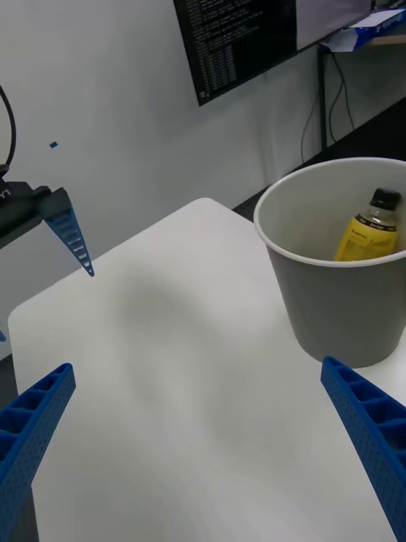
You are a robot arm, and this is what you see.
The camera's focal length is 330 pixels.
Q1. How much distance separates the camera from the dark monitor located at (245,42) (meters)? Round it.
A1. 1.3 m

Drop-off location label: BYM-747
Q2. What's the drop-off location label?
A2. BYM-747

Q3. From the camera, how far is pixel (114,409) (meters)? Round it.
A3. 0.5 m

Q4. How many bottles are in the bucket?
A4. There is one bottle visible.

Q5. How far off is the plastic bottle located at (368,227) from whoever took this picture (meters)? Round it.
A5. 0.4 m

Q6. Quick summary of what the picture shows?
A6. A tilted gripper-camera view of a white table with a grey bucket that has a yellow bottle in it.

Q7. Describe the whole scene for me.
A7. A white table sits against a pale wall, with a grey bucket on the right holding a yellow bottle with a black cap. Blue ribbed gripper fingers show at the lower edges, and another arm with a blue ribbed tip reaches in from the left. A dark screen with text is at the top.

